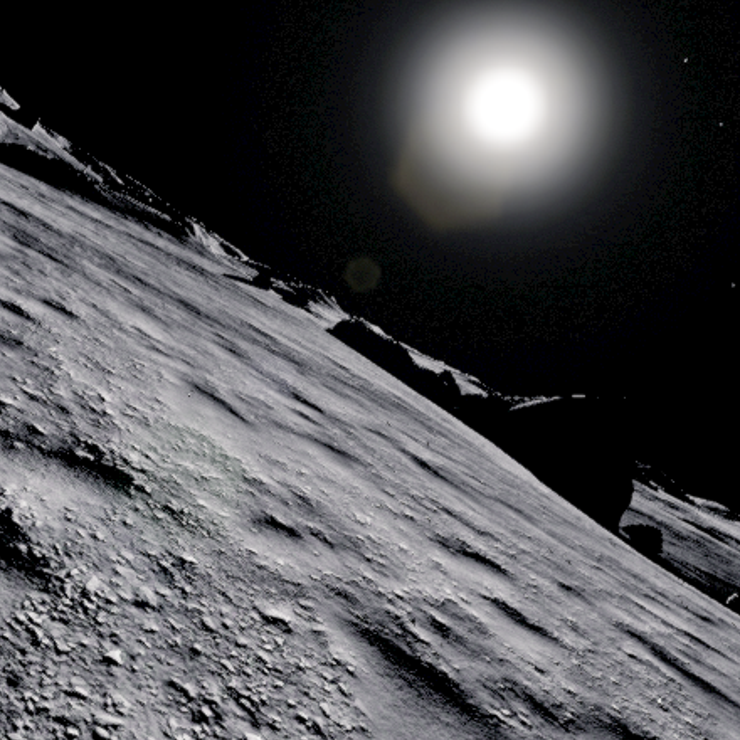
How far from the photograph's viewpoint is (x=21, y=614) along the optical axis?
2036 mm

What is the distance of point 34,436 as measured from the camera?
329cm

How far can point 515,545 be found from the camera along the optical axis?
285 inches

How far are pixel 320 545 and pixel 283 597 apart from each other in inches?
37.4

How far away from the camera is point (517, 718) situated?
338cm

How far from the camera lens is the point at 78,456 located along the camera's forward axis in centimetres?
336

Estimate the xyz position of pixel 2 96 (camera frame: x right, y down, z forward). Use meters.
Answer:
(-52.83, -39.16, 69.57)

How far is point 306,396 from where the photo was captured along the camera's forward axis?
9779 mm

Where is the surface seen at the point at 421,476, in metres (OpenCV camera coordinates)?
(0.72, 1.55, 8.26)

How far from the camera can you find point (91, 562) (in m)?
2.53

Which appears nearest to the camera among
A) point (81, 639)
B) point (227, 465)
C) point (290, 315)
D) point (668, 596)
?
point (81, 639)

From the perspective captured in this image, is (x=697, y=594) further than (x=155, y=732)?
Yes

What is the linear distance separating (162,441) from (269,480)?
102 centimetres

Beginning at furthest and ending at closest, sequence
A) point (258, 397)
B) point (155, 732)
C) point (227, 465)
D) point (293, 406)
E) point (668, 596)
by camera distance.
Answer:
1. point (668, 596)
2. point (293, 406)
3. point (258, 397)
4. point (227, 465)
5. point (155, 732)

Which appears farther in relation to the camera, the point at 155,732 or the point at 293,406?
the point at 293,406

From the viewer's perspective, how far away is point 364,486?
6.21m

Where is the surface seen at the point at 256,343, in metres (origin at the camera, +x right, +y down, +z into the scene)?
(-2.83, -0.66, 13.03)

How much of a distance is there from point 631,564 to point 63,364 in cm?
1017

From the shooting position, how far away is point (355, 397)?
12.9 meters

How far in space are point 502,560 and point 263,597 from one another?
153 inches

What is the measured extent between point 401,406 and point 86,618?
579 inches

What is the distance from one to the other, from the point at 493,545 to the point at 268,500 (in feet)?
11.0

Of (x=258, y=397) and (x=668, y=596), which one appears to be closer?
(x=258, y=397)
